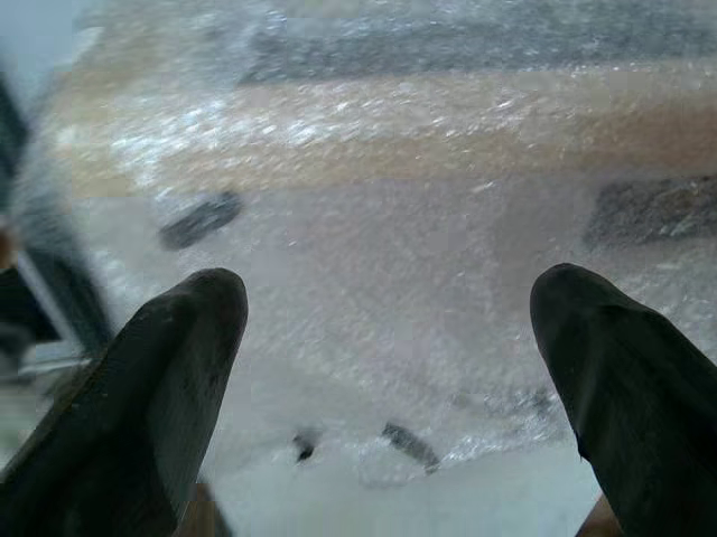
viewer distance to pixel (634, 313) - 74 millimeters
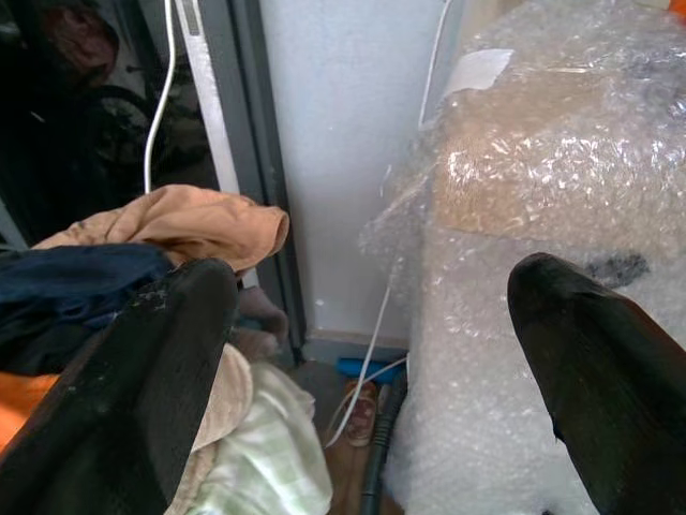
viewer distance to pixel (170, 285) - 77 millimeters
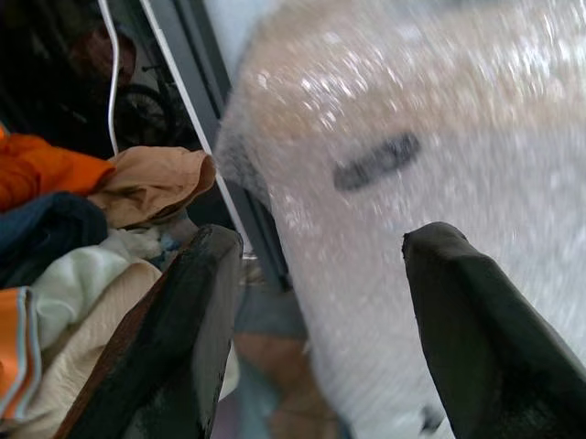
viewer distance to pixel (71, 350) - 287 millimeters
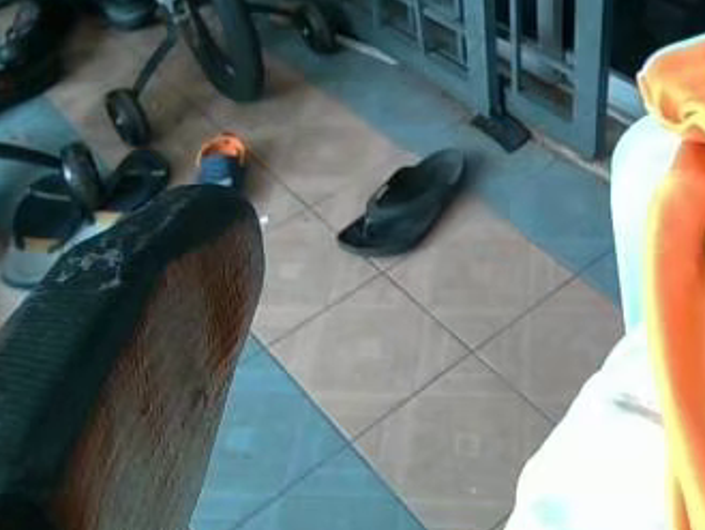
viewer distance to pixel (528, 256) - 1149 millimeters
